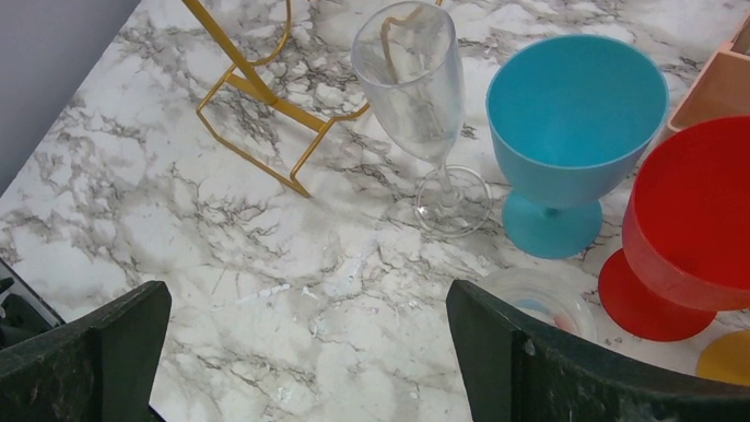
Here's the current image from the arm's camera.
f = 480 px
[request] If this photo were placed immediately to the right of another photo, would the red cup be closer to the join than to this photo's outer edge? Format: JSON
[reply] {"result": "no"}
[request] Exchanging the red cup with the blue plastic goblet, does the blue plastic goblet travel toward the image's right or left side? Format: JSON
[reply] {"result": "right"}
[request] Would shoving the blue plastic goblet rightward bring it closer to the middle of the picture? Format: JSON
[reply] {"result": "no"}
